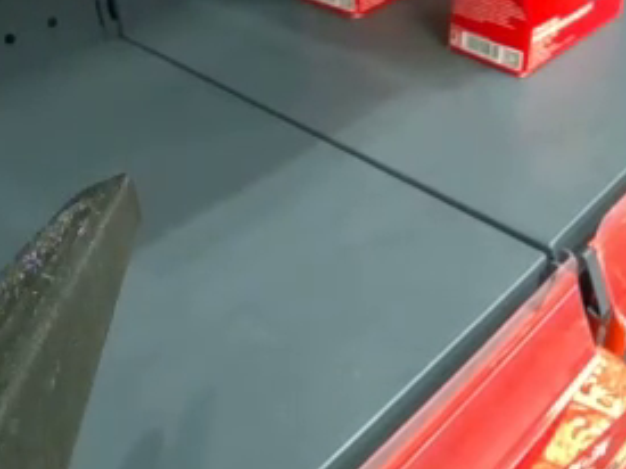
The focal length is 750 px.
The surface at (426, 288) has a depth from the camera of 28.7cm.
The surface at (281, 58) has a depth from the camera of 42.9cm.
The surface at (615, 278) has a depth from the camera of 31.5cm.
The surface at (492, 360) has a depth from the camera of 27.7cm.
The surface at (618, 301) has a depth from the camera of 31.8cm.
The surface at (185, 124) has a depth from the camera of 38.4cm.
